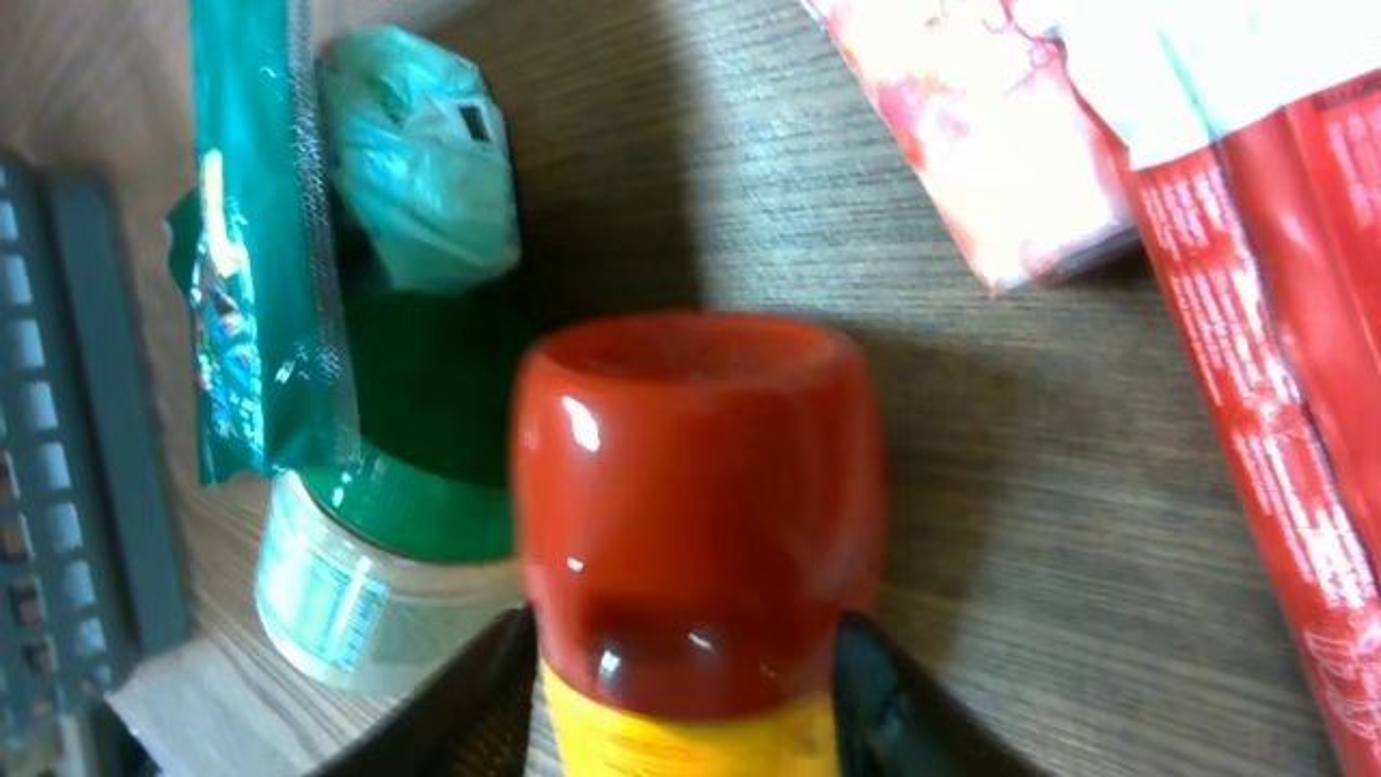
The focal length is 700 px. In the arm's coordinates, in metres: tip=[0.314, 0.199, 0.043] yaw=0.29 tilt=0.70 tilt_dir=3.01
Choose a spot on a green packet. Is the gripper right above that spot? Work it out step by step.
Green packet: at (251, 260)
Going straight down, the gripper lands at: (681, 643)
Gap right in the image ≈ -0.083 m
Gap up in the image ≈ 0.052 m
Image right, in the arm's axes = (cos(yaw), sin(yaw)) = (cos(0.29), sin(0.29)) = (0.958, 0.286)
Image up, in the arm's axes = (-sin(yaw), cos(yaw)) = (-0.286, 0.958)
Move = gap right × image right + gap up × image up = -0.083 × (0.958, 0.286) + 0.052 × (-0.286, 0.958) = (-0.094, 0.026) m
Target = tip + move = (0.314, 0.199) + (-0.094, 0.026) = (0.220, 0.225) m
Length of the move = √((-0.094)² + 0.026²) = 0.098 m
Lined up (within 0.02 m)? 0.098 ≥ 0.02, so no
